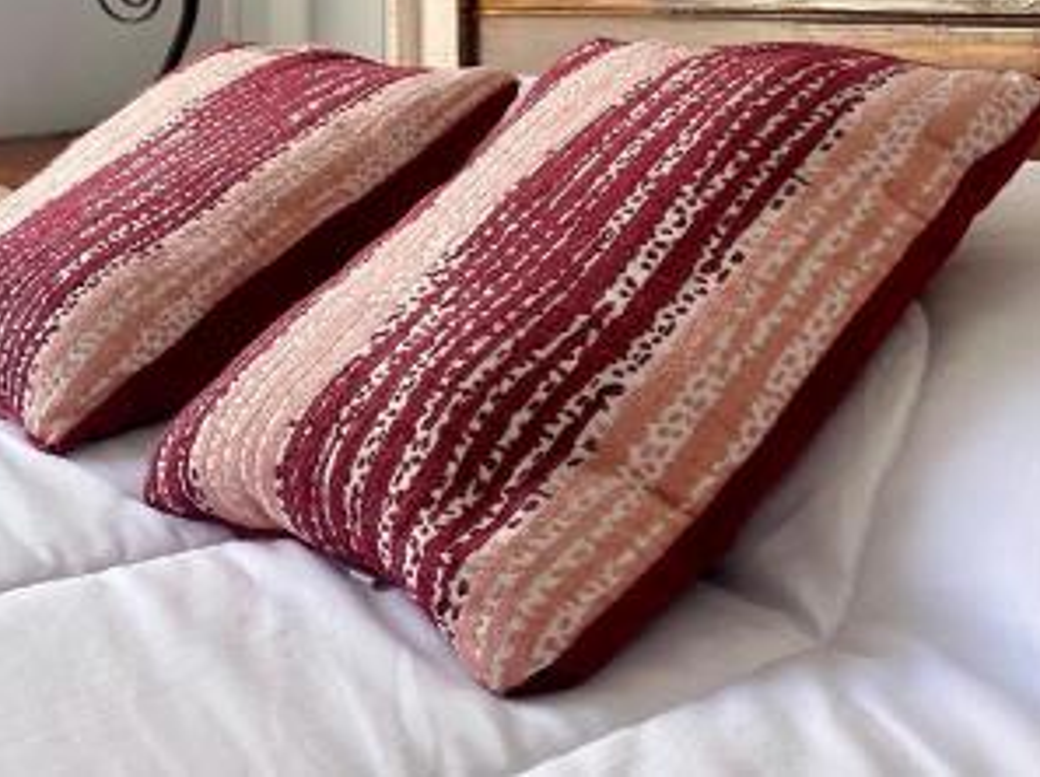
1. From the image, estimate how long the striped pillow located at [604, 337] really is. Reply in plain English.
Taking its longest dimension, the striped pillow located at [604, 337] measures about 0.51 metres.
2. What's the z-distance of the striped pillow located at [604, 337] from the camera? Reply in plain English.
The striped pillow located at [604, 337] lies at roughly 1.45 metres from the camera.
